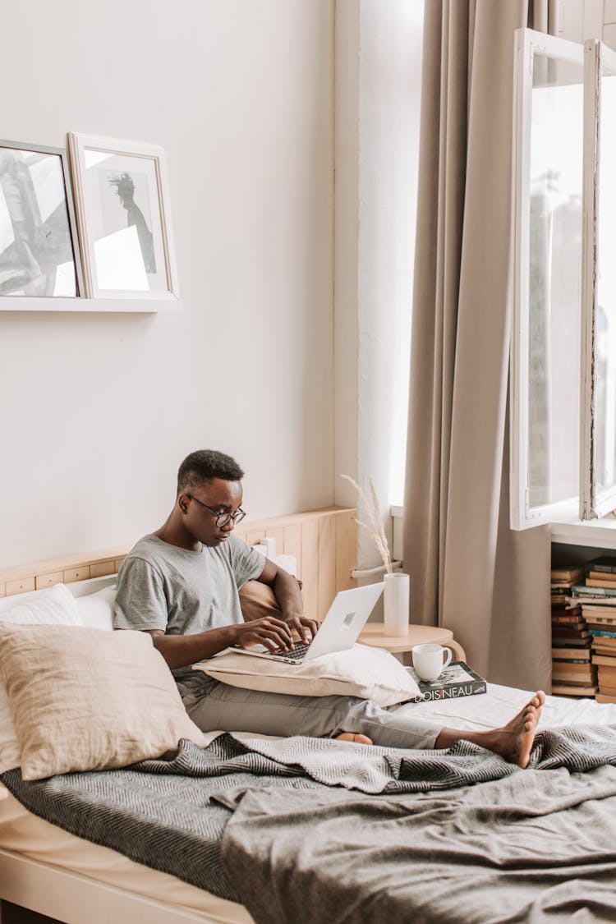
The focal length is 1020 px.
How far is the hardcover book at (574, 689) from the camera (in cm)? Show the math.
Edge pixels: (551, 688), (596, 692)
True size ≈ 15.0 cm
Size in pixels = √((596 − 551)² + (692 − 688)²) = 45 px
Depth = focal length × true size ÷ size in pixels = 1020 × 15.0 ÷ 45 = 340.0 cm
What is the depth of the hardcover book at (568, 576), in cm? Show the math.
Edge pixels: (550, 575), (583, 575)
True size ≈ 10.8 cm
Size in pixels = 583 − 550 = 33 px
Depth = focal length × true size ÷ size in pixels = 1020 × 10.8 ÷ 33 = 333.8 cm
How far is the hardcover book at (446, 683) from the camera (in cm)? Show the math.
Edge pixels: (414, 701), (487, 690)
True size ≈ 19.7 cm
Size in pixels = √((487 − 414)² + (701 − 690)²) = 74 px
Depth = focal length × true size ÷ size in pixels = 1020 × 19.7 ÷ 74 = 271.5 cm
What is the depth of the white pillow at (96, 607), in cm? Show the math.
Edge pixels: (106, 587), (107, 631)
True size ≈ 10.6 cm
Size in pixels = √((107 − 106)² + (631 − 587)²) = 44 px
Depth = focal length × true size ÷ size in pixels = 1020 × 10.6 ÷ 44 = 245.7 cm
